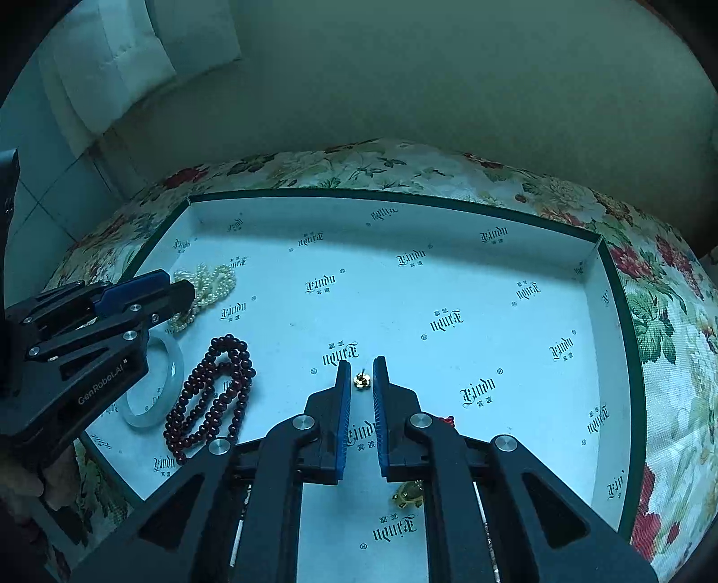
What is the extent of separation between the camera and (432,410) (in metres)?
0.120

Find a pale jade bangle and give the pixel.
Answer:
(173, 359)

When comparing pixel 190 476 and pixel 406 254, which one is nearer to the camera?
pixel 190 476

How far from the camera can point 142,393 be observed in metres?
0.133

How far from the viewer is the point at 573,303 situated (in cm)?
14.0

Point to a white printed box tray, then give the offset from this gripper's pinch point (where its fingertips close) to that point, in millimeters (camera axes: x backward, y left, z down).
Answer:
[494, 278], offset (-29, -81, -50)

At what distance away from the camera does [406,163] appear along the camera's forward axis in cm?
25.2

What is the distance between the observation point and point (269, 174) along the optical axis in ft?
0.994

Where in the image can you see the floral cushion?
[664,323]

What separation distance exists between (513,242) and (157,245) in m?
0.271

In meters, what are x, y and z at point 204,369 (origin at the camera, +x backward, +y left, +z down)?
(-0.130, 0.087, 0.038)

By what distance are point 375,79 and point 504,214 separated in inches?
11.05

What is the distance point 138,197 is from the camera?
370 mm

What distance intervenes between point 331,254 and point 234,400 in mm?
110

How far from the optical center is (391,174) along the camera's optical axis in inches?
9.46

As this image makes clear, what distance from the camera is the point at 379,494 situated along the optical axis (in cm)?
10.0

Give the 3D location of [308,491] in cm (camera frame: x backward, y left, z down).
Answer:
(-10.3, 2.5, 8.7)

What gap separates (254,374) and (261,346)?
25mm

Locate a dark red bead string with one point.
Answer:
[211, 395]

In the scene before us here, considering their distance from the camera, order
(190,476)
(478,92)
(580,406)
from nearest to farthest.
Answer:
(190,476)
(580,406)
(478,92)

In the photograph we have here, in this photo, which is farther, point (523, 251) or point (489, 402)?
point (523, 251)

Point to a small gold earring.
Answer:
[361, 380]
